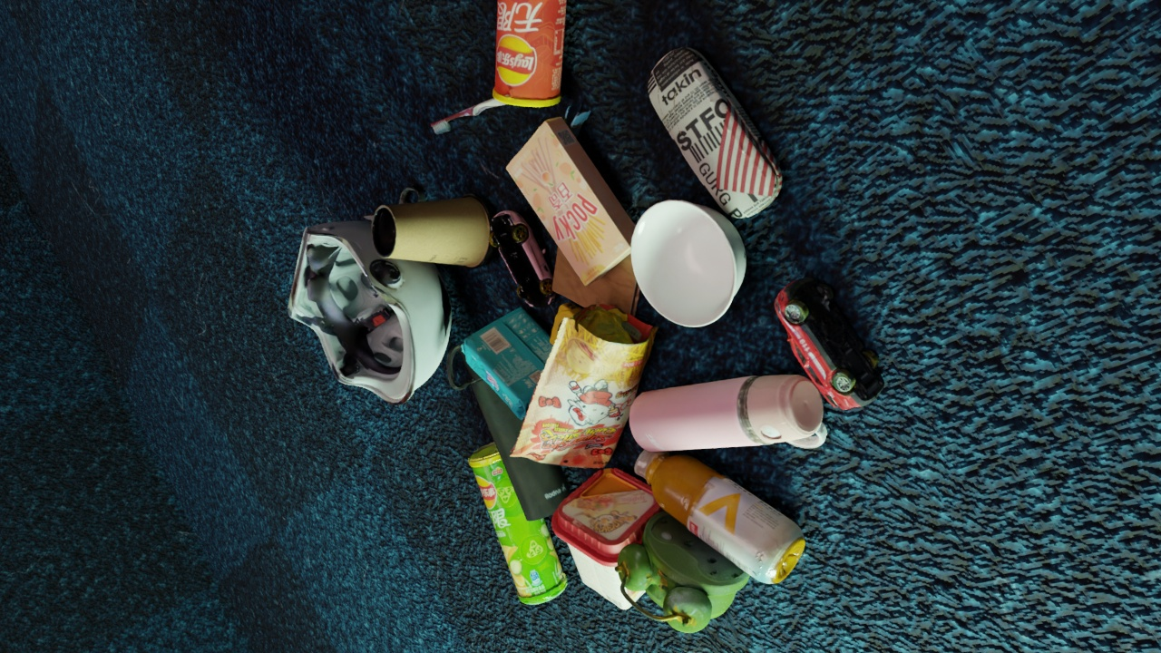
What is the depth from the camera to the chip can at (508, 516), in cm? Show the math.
Edge pixels: (489, 444), (548, 601)
Real size across the line of sight ~ 22.8 cm
Size in the image = sqrt((548 - 489)**2 + (601 - 444)**2) = 168 px
Focal length ~ 830 px
Depth = focal length * real size / size in the image = 830 * 22.8 / 168 = 112.6 cm
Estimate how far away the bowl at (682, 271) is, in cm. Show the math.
Edge pixels: (688, 201), (689, 327)
Real size across the line of sight ~ 11.7 cm
Size in the image = sqrt((689 - 688)**2 + (327 - 201)**2) = 126 px
Depth = focal length * real size / size in the image = 830 * 11.7 / 126 = 77.1 cm
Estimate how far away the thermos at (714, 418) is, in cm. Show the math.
Edge pixels: (628, 421), (823, 405)
Real size across the line of sight ~ 19.2 cm
Size in the image = sqrt((823 - 628)**2 + (421 - 405)**2) = 196 px
Depth = focal length * real size / size in the image = 830 * 19.2 / 196 = 81.3 cm
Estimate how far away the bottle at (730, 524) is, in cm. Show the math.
Edge pixels: (640, 454), (795, 565)
Real size across the line of sight ~ 19.7 cm
Size in the image = sqrt((795 - 640)**2 + (565 - 454)**2) = 191 px
Depth = focal length * real size / size in the image = 830 * 19.7 / 191 = 85.6 cm
